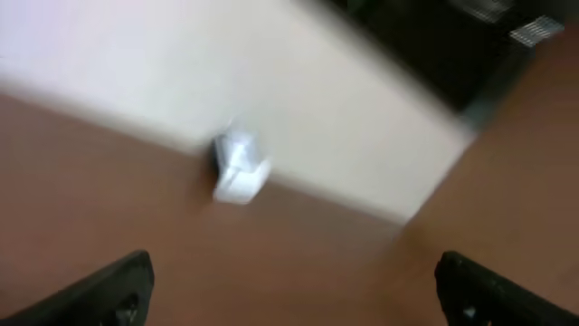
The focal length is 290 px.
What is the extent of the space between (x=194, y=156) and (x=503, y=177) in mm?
898

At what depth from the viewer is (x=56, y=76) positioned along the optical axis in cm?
48.1

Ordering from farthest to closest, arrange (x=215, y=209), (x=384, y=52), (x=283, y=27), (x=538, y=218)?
(x=538, y=218) > (x=384, y=52) > (x=283, y=27) > (x=215, y=209)

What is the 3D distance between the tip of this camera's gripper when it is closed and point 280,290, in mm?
313

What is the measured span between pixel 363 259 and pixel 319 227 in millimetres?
106

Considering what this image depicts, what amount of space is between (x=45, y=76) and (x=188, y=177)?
0.945ft

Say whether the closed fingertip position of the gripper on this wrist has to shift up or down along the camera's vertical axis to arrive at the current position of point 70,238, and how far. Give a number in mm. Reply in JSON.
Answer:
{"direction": "down", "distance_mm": 38}

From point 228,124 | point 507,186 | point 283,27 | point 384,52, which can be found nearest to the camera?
point 283,27

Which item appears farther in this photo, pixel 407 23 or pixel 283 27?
pixel 407 23

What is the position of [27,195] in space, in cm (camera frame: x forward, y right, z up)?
(29.2, -26.5, -3.2)

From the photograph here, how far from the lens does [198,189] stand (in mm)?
464

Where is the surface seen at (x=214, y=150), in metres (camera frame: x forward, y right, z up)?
(0.610, -0.159, 0.026)

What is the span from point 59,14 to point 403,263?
2.617 feet

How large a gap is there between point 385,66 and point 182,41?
45.3 cm

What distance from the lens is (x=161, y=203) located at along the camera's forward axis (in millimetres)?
391

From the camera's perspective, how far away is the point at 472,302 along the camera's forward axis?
0.241 feet

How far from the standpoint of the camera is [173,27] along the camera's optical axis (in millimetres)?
498

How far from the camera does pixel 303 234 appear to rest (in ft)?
1.740

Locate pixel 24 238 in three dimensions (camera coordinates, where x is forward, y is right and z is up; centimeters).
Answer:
(25.6, -23.5, -6.6)

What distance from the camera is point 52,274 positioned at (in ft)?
0.801

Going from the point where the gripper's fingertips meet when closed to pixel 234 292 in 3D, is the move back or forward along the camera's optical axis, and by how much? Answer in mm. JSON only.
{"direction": "forward", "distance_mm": 241}

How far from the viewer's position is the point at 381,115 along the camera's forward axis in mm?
769

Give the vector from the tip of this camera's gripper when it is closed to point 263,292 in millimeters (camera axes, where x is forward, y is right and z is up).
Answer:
(266, -34, -126)

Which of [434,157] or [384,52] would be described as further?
[434,157]

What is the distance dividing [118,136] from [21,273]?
0.269m

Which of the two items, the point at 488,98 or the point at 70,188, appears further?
the point at 488,98

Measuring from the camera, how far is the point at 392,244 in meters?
0.733
